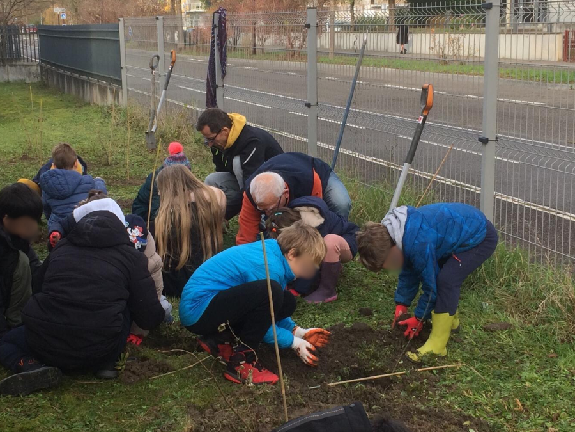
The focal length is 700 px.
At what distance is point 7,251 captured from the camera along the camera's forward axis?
386 cm

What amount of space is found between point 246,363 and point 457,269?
4.44ft

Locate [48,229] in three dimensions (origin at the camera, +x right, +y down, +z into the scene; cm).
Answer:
(-187, 11, 548)

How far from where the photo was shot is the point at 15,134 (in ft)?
42.2

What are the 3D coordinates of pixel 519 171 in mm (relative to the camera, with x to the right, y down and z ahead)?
(1608, -306, 4902)

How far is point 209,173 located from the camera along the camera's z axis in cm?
891

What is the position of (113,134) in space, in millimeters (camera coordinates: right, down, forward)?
(-3018, -1406, 12153)

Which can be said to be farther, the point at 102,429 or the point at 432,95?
the point at 432,95

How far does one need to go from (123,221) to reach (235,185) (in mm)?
2885

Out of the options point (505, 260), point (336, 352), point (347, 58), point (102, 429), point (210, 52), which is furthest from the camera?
point (210, 52)

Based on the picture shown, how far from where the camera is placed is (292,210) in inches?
196

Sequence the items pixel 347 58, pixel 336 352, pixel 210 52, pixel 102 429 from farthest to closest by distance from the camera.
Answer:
pixel 210 52
pixel 347 58
pixel 336 352
pixel 102 429

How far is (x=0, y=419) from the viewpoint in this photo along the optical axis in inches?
128

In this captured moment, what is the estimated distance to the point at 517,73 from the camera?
189 inches

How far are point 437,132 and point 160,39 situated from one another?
806 cm

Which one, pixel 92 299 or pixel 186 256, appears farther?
pixel 186 256

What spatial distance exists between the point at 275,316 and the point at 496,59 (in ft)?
8.05

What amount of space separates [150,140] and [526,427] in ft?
27.2

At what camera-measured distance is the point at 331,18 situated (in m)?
6.98

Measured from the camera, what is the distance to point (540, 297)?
4.49m

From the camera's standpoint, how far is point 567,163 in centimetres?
451

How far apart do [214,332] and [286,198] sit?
1.55 metres
